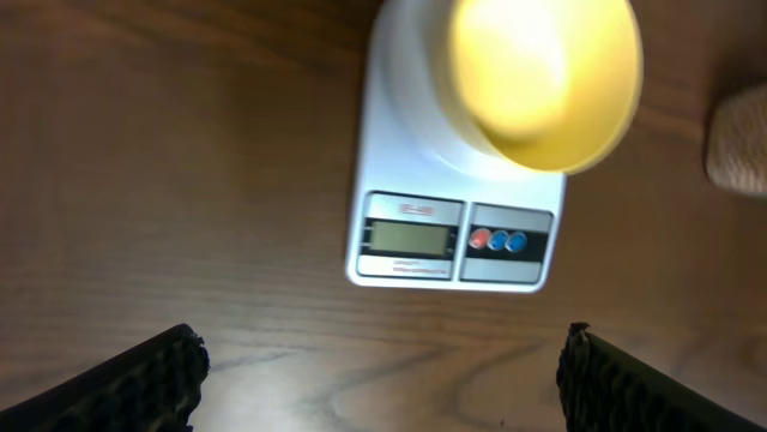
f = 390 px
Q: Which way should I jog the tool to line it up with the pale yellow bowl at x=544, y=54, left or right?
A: Right.
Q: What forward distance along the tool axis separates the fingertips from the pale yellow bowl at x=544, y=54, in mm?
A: 195mm.
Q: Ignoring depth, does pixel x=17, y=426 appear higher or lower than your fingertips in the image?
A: Lower.
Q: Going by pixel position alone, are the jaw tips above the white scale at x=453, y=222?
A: No.
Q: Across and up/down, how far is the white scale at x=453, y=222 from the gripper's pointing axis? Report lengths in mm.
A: 45mm right, 46mm down.
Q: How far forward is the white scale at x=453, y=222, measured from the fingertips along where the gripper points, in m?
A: 0.161m.
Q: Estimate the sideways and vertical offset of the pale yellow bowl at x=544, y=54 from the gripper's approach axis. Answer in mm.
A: 100mm right, 56mm up.
